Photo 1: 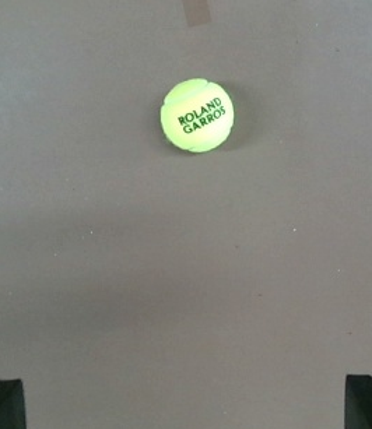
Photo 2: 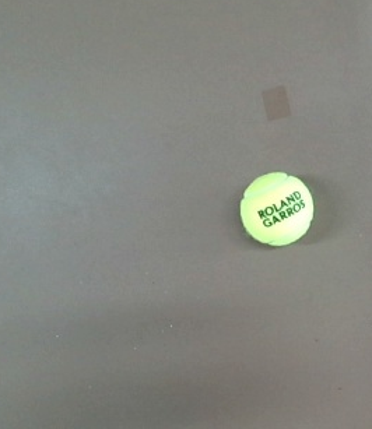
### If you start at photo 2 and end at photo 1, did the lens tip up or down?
Down

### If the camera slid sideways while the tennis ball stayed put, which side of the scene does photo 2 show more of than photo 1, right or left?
Left

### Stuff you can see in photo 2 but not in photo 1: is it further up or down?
Up

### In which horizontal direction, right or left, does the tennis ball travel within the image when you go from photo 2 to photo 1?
Left

